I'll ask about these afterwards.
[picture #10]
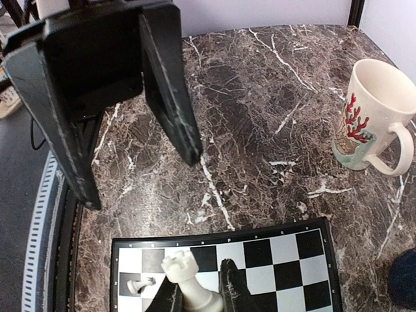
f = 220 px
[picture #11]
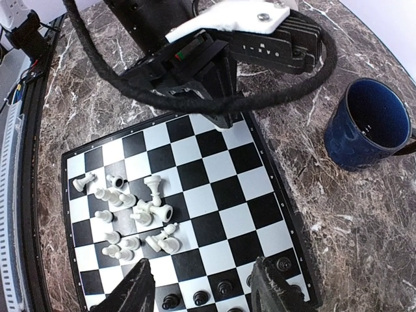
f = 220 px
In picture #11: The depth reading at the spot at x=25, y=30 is 0.34 m.
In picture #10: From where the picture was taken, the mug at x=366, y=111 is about 0.19 m away.
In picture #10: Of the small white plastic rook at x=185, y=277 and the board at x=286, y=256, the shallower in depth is the small white plastic rook.
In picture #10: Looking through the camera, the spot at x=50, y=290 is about 0.25 m away.
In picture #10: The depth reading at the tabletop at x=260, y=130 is 0.34 m.
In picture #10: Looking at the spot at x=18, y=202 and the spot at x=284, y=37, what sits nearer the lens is the spot at x=18, y=202.
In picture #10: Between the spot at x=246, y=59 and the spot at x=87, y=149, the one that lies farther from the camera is the spot at x=246, y=59.
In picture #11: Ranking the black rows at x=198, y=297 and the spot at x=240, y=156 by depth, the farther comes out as the spot at x=240, y=156.
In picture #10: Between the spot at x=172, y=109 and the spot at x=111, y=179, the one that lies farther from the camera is the spot at x=111, y=179.
